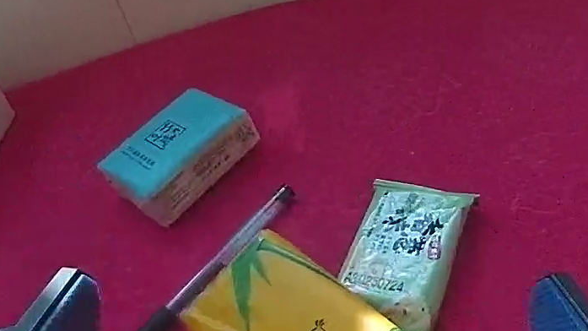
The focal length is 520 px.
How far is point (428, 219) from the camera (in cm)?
21.3
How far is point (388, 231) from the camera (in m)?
0.215
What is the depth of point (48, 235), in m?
0.272
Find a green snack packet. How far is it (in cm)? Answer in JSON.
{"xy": [396, 263], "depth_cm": 20.1}
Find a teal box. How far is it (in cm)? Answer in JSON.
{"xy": [172, 160], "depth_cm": 25.2}
